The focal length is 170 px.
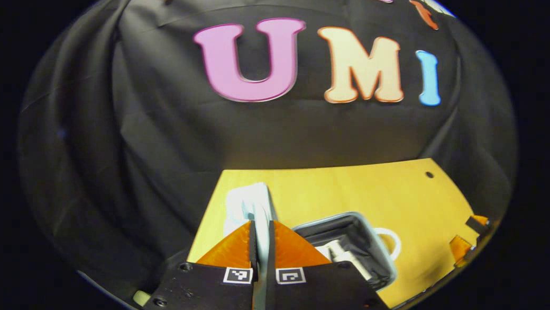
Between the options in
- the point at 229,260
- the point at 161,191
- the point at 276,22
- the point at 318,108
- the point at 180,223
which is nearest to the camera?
the point at 229,260

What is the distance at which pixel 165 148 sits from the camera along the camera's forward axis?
575 millimetres

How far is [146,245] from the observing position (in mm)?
566

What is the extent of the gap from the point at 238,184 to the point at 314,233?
349 millimetres

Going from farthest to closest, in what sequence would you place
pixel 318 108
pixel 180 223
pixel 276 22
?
pixel 180 223 > pixel 318 108 > pixel 276 22

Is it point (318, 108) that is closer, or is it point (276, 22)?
point (276, 22)

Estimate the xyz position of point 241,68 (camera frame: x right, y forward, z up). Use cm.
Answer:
(-9.4, 43.1, 28.7)

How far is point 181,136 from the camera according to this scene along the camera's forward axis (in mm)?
566

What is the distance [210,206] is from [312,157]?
1.404ft

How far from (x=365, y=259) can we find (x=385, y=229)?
6.52 inches

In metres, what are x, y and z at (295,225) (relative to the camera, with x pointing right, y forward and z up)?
(0.063, 0.464, -0.239)

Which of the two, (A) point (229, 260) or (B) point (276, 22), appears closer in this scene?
(A) point (229, 260)

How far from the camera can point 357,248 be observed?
1.105 ft

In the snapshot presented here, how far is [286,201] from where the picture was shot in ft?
1.791

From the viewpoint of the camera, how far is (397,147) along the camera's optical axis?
0.625 m

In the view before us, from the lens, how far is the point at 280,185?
0.612 m

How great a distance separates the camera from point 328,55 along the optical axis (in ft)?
1.345

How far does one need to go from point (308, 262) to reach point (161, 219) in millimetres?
907

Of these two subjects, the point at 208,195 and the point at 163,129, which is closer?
the point at 163,129

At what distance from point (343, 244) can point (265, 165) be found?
1.433 feet

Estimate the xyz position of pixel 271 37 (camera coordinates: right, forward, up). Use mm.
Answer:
(-5, 371, 374)

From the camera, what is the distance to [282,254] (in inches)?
3.34

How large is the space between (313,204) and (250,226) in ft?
1.481
